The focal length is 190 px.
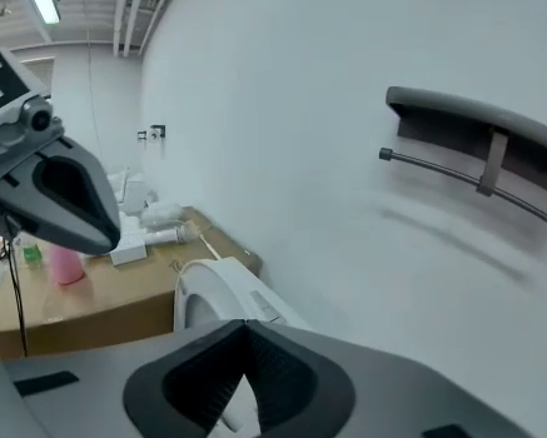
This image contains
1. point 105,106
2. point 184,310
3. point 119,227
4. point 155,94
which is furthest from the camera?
point 105,106

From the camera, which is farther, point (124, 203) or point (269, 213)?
point (124, 203)

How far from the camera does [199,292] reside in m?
0.281

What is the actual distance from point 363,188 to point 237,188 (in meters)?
0.419

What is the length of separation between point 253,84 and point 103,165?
11.799 ft

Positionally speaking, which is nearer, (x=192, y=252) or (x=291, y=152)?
(x=291, y=152)

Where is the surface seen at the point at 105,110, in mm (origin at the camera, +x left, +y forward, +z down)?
(2808, 2249, -1942)

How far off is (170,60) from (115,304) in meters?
1.675

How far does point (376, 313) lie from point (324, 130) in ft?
1.268

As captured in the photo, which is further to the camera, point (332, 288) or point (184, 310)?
point (332, 288)

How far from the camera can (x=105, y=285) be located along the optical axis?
0.361 meters

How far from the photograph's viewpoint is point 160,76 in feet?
4.349

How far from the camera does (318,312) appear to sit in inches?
17.55

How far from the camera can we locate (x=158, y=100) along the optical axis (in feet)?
4.623

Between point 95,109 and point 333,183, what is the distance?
3986mm

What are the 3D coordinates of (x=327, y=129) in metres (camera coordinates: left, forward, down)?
(-0.114, 0.373, -0.185)

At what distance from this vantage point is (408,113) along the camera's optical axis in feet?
0.763

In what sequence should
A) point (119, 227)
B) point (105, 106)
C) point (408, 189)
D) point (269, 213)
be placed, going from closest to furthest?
point (119, 227) < point (408, 189) < point (269, 213) < point (105, 106)

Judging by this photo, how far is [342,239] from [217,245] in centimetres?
42.8

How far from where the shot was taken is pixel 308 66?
1.212 feet

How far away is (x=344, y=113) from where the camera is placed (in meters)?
0.339

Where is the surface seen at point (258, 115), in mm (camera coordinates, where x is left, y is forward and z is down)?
(38, 511, -300)

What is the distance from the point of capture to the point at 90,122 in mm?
2133
